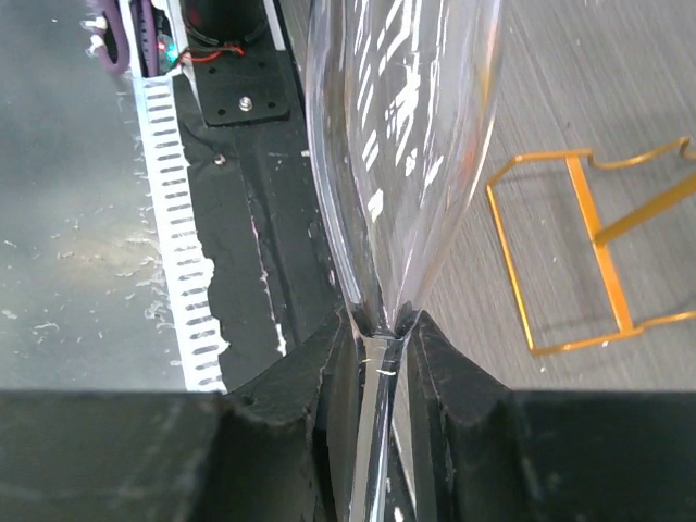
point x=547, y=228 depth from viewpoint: 15.7 in
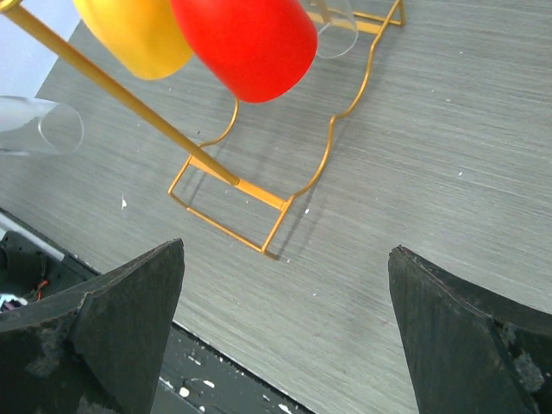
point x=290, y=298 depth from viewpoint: 16.6 in
